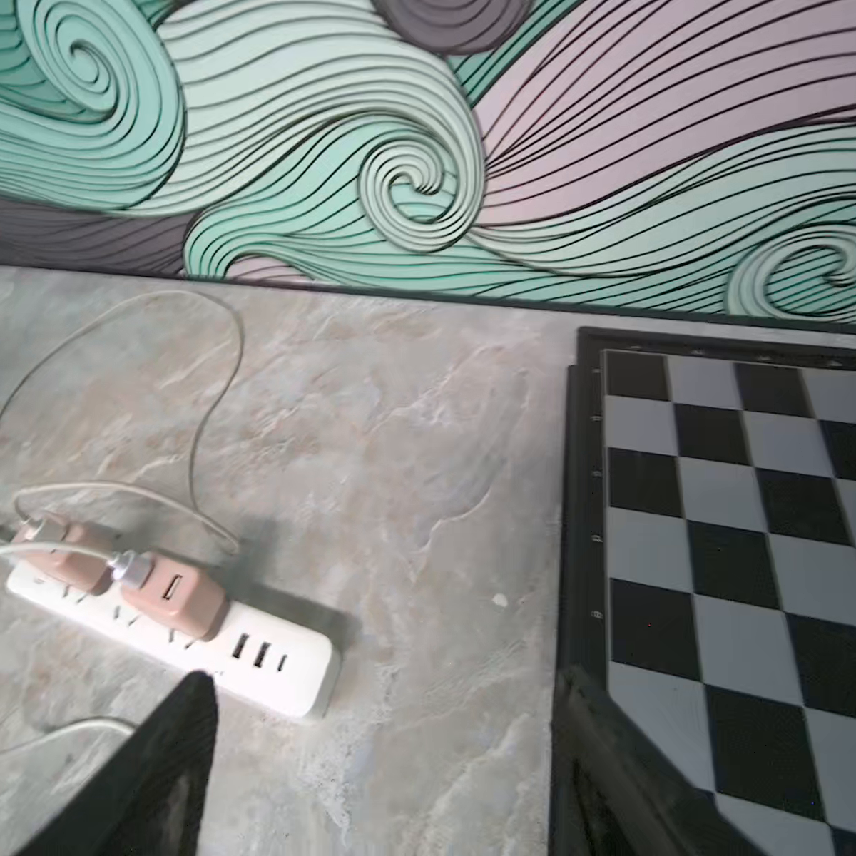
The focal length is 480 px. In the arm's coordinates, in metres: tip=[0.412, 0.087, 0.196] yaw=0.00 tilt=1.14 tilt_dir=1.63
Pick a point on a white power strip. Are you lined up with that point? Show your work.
White power strip: at (270, 661)
Where the gripper would land if lowered vertically: (426, 782)
Error right in the picture: about -0.082 m
Error up in the picture: about 0.050 m
Picture right, in the arm's axes = (cos(yaw), sin(yaw)) = (cos(0.00), sin(0.00)) = (1.000, 0.000)
Picture up, in the arm's axes = (-sin(yaw), cos(yaw)) = (0.000, 1.000)
Move = error right * picture right + error up * picture up = -0.082 * (1.000, 0.000) + 0.050 * (0.000, 1.000) = (-0.082, 0.050) m
Goal = tip + move = (0.412, 0.087) + (-0.082, 0.050) = (0.330, 0.137) m
Length of the move = sqrt((-0.082)^2 + 0.050^2) = 0.096 m
Lined up (within 0.02 m)? 0.096 >= 0.02, so no
